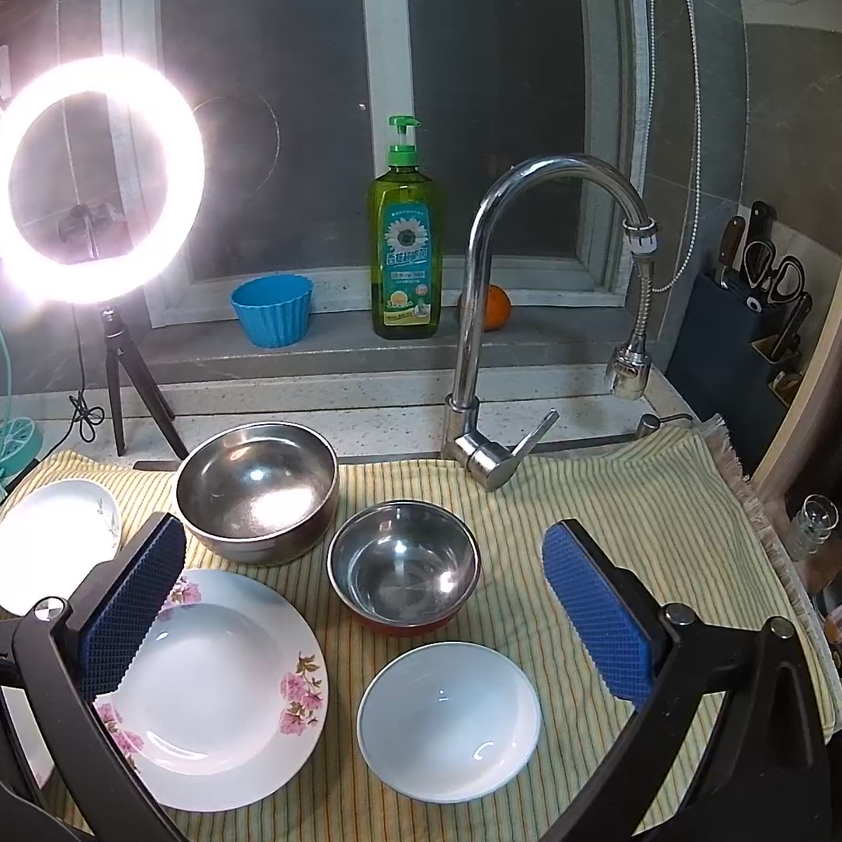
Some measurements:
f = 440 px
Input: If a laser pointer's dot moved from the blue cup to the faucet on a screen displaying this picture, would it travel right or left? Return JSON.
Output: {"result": "right"}
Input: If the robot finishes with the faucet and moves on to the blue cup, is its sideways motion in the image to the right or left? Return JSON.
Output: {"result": "left"}
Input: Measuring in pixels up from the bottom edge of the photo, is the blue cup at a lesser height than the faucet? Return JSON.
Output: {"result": "no"}
